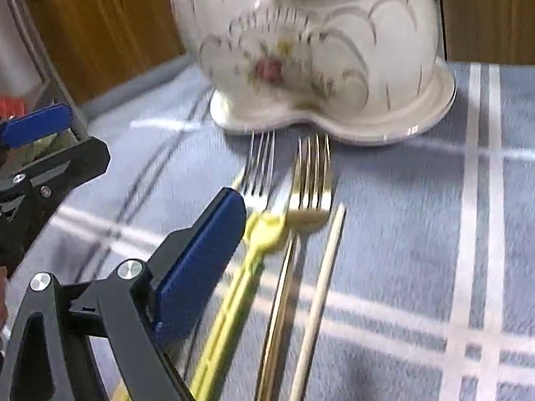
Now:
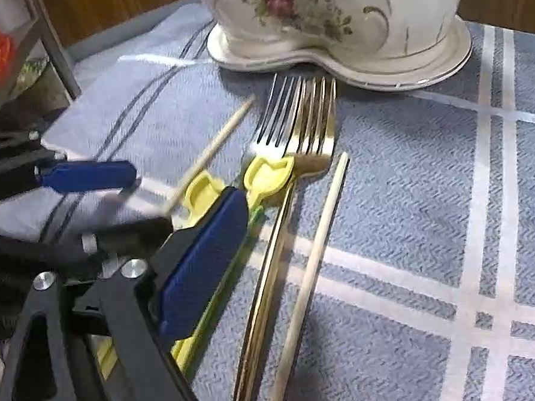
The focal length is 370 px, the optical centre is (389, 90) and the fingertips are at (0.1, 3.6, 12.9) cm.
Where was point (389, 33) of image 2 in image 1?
[369, 92]
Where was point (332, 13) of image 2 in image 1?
[316, 77]
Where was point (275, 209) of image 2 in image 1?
[274, 258]
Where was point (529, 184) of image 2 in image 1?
[516, 219]
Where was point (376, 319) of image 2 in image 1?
[374, 354]
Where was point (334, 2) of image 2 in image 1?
[315, 68]
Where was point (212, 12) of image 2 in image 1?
[210, 81]
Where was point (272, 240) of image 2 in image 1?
[279, 288]
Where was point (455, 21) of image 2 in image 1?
[436, 67]
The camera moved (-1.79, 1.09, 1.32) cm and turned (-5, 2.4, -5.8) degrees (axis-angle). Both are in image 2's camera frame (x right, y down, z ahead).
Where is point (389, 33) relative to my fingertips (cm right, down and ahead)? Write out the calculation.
Same point in image 1: (369, 92)
Lens distortion: small
With the camera's turn undone = (369, 92) rotated by (5, -2.4, 5.8) degrees = (355, 57)
Shift in x = 355 - 389 = -34 px
Pixels from centre = 355 - 389 = -34 px
Depth = (focal length × move right - pixels from centre × move ahead) / shift = (370 × (-1.79) - (-34) × 1.32) / (-34) = (-662.3 - (-44.88)) / (-34) = -617.42 / (-34) = 18.2 cm
Right of the camera = (x - centre x) × depth / focal length = (389 - 389) × 18.2 / 370 = 0.0 cm
Down from the camera = (y - centre y) × depth / focal length = (33 - 90) × 18.2 / 370 = -2.8 cm
From the fingertips = (right, down, depth) - fingertips = (0.0, -2.8, 18.2) - (0.1, 3.6, 12.9) = (-0.1, -6.4, 5.3) cm
Would the fingertips close on that exact spot? no
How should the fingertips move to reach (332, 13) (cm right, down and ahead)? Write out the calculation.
Same point in image 1: (316, 77)
Lens distortion: small
With the camera's turn undone = (316, 77) rotated by (5, -2.4, 5.8) degrees = (303, 36)
Shift in x = 303 - 332 = -29 px
Pixels from centre = 303 - 389 = -86 px
Depth = (focal length × move right - pixels from centre × move ahead) / shift = (370 × (-1.79) - (-86) × 1.32) / (-29) = (-662.3 - (-113.52)) / (-29) = -548.78 / (-29) = 18.9 cm
Right of the camera = (x - centre x) × depth / focal length = (332 - 389) × 18.9 / 370 = -2.9 cm
Down from the camera = (y - centre y) × depth / focal length = (13 - 90) × 18.9 / 370 = -3.9 cm
From the fingertips = (right, down, depth) - fingertips = (-2.9, -3.9, 18.9) - (0.1, 3.6, 12.9) = (-3.0, -7.5, 6.0) cm
Would the fingertips close on that exact spot? no
